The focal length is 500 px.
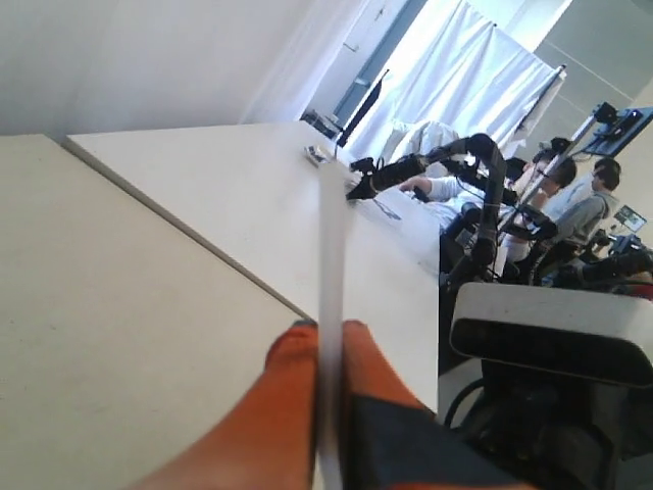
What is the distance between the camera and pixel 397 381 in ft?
0.294

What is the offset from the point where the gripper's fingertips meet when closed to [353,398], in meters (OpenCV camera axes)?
(0.003, -0.003, -0.037)

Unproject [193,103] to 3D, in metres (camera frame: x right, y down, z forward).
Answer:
(-0.350, -0.315, 1.342)

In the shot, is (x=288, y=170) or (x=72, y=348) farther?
(x=288, y=170)

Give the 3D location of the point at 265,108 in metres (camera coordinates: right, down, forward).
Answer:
(-0.215, -0.412, 1.826)

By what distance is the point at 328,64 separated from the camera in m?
2.132

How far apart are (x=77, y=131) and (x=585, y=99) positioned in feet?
16.495

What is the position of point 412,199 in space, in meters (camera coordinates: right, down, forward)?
(0.394, -0.101, 2.250)

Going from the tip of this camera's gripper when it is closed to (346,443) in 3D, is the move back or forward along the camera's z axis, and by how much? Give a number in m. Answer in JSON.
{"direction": "back", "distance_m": 0.045}

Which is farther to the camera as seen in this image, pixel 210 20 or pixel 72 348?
pixel 210 20

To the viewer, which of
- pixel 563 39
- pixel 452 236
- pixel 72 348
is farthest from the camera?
pixel 563 39

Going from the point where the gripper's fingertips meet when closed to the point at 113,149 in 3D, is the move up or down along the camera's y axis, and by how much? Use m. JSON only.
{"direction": "up", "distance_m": 0.159}

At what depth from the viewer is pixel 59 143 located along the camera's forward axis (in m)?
0.837

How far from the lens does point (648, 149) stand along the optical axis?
4.364 m

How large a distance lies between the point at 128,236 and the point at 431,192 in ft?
5.455

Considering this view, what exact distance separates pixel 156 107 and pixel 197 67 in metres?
0.147

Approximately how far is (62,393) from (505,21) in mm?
5074

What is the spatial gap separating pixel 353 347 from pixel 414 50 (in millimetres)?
3609

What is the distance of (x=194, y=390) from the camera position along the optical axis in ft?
1.752

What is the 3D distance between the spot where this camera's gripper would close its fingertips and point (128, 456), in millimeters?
387

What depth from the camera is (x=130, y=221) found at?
0.745 meters

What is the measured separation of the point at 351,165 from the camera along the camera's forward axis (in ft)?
5.063

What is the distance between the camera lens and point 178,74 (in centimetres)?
119.4

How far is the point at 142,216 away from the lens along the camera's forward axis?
2.553 ft

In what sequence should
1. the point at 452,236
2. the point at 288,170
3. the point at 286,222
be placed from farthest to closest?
the point at 452,236 → the point at 288,170 → the point at 286,222

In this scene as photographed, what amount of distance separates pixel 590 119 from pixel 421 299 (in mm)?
814

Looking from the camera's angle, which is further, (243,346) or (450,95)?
(450,95)
